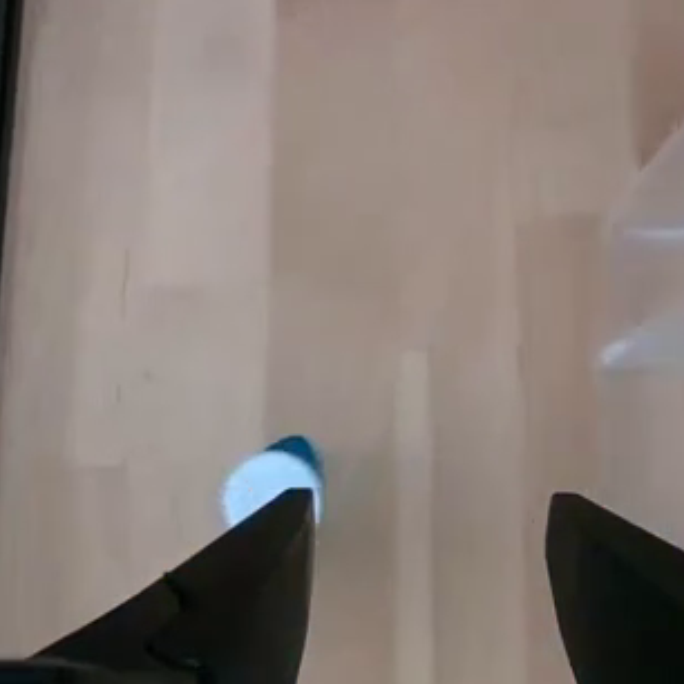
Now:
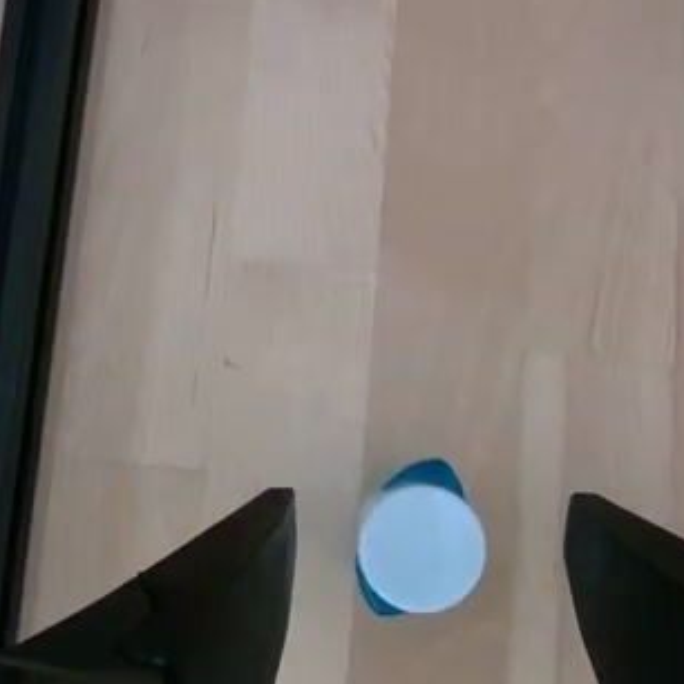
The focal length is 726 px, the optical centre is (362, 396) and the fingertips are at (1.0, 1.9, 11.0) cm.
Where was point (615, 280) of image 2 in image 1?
[467, 284]
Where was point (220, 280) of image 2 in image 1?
[134, 306]
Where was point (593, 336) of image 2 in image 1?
[452, 333]
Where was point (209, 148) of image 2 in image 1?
[119, 194]
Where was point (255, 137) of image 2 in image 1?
[159, 181]
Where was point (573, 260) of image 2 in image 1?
[431, 270]
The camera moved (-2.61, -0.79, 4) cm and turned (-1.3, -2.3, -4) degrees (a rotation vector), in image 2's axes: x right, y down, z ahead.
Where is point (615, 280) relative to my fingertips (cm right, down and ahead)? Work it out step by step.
Same point in image 1: (467, 284)
Lens distortion: small
With the camera's turn undone = (467, 284) rotated by (1.3, 2.3, 4) degrees = (506, 275)
Shift in x = 506 - 615 = -109 px
Pixels from centre = 506 - 362 = 144 px
Depth = (focal length × move right - pixels from centre × move ahead) / shift = (726 × (-2.61) - 144 × 4) / (-109) = (-1894.86 - 576) / (-109) = -2470.86 / (-109) = 22.7 cm
Right of the camera = (x - centre x) × depth / focal length = (615 - 362) × 22.7 / 726 = 7.9 cm
Down from the camera = (y - centre y) × depth / focal length = (280 - 396) × 22.7 / 726 = -3.6 cm
Offset = (right, down, depth) - fingertips = (7.9, -3.6, 22.7) - (1.0, 1.9, 11.0) = (6.9, -5.5, 11.7) cm
If I closed now, would that point be between the fingertips? no
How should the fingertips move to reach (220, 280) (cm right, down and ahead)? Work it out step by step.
Same point in image 1: (134, 306)
Lens distortion: small
With the camera's turn undone = (134, 306) rotated by (1.3, 2.3, 4) degrees = (172, 276)
Shift in x = 172 - 220 = -48 px
Pixels from centre = 172 - 362 = -190 px
Depth = (focal length × move right - pixels from centre × move ahead) / shift = (726 × (-2.61) - (-190) × 4) / (-48) = (-1894.86 - (-760)) / (-48) = -1134.86 / (-48) = 23.6 cm
Right of the camera = (x - centre x) × depth / focal length = (220 - 362) × 23.6 / 726 = -4.6 cm
Down from the camera = (y - centre y) × depth / focal length = (280 - 396) × 23.6 / 726 = -3.8 cm
Offset = (right, down, depth) - fingertips = (-4.6, -3.8, 23.6) - (1.0, 1.9, 11.0) = (-5.6, -5.7, 12.6) cm
If I closed now, would that point be between the fingertips? no
